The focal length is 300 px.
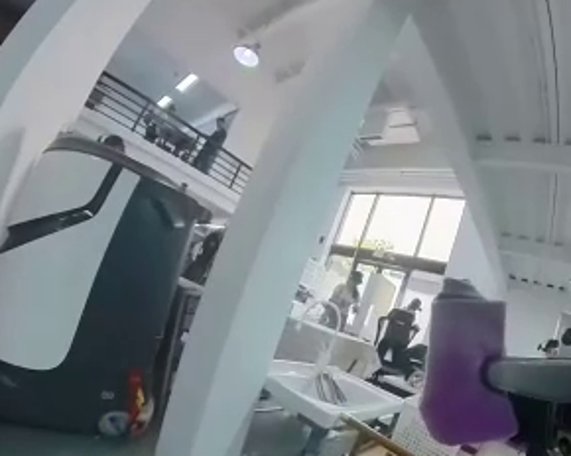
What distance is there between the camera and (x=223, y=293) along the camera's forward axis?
912 mm

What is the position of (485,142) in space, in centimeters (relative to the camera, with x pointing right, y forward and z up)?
(158.8, 217.3, 79.3)

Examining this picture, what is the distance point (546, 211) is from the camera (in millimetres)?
2478

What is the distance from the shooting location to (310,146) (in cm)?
98.1

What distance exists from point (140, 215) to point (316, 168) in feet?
2.063

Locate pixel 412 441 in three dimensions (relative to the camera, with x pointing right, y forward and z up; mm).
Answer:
(417, 765, -707)

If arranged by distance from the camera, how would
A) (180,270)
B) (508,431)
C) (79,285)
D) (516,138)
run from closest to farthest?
(508,431), (79,285), (180,270), (516,138)

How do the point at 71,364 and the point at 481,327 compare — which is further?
the point at 71,364

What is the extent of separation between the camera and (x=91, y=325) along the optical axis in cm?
93.1

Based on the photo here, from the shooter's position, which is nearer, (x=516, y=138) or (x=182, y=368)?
(x=182, y=368)

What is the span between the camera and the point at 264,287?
2.928 feet

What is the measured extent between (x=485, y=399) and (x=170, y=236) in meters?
1.138

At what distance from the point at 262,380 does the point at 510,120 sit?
239.9 cm

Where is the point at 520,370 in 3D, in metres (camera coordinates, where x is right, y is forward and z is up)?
(0.166, 0.153, -0.093)

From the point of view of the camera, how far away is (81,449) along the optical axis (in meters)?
0.786

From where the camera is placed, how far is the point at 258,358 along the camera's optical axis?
886 mm

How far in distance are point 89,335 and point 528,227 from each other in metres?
4.081

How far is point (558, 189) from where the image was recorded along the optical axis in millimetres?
2144

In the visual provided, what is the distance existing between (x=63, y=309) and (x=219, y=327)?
0.545 metres

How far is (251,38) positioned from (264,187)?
508.9 centimetres

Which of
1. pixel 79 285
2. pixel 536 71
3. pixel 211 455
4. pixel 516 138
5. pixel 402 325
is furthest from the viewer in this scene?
pixel 402 325

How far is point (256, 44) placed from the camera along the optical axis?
5.030m

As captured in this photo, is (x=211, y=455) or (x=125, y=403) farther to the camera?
(x=125, y=403)
